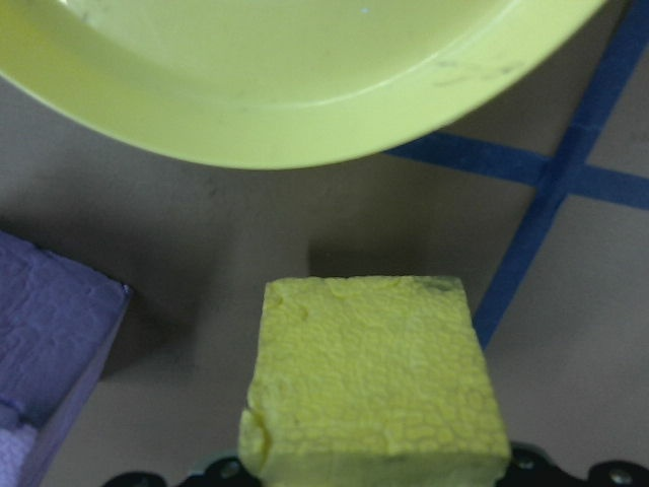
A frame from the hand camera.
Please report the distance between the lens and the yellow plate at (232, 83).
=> roughly 12 centimetres
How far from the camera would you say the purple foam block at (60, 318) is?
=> roughly 15 centimetres
